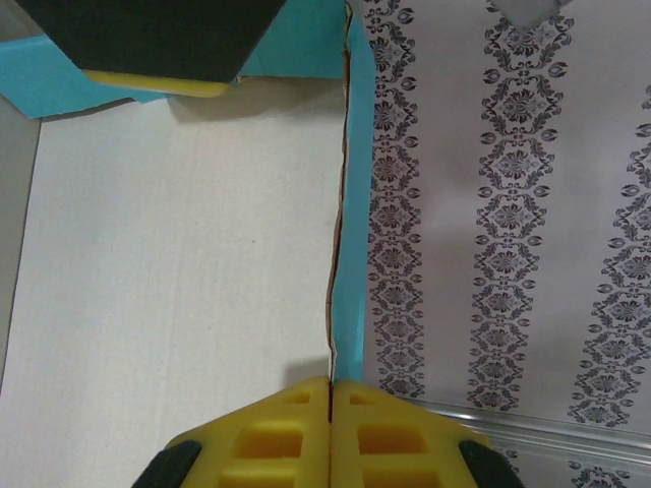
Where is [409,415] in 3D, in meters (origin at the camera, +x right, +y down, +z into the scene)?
(0.015, 0.031, 0.073)

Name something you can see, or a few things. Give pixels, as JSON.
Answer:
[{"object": "white floor", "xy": [183, 254]}]

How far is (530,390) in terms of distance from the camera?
55.7 centimetres

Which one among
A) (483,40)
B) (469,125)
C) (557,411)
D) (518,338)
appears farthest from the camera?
(557,411)

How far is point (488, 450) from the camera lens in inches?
2.51

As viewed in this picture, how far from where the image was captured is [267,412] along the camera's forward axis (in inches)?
2.89

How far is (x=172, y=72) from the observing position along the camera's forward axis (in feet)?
0.30

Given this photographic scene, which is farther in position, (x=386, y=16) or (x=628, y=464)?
(x=628, y=464)

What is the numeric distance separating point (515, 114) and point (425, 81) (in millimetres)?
92

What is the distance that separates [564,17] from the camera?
336mm

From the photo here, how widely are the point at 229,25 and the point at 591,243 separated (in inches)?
18.20

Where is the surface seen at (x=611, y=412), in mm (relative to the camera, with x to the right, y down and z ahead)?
(385, 221, 532)

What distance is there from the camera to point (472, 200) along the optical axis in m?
0.44

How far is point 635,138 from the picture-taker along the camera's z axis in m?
0.37

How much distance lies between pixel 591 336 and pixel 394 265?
0.25 meters

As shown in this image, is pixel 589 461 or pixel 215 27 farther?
pixel 589 461

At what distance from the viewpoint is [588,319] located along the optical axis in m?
0.47

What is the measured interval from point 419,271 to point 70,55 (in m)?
0.46
